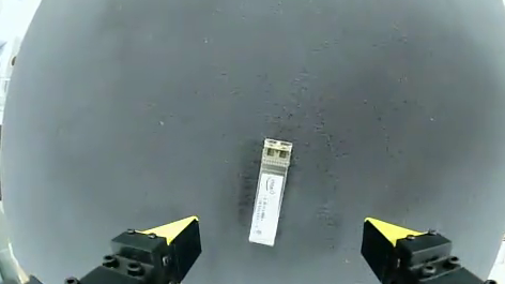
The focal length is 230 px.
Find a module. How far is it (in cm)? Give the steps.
Position in the image: (268, 199)
Edge pixels: (256, 190), (283, 194)
Size in the image = √((283 - 256)² + (194 - 190)²) = 27 px
Real size ≈ 1.3 cm
Distance = focal length × real size / size in the image = 230 × 1.3 / 27 = 11.1 cm
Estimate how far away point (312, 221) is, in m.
0.114
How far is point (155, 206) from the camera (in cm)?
11.8
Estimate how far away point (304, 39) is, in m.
0.122
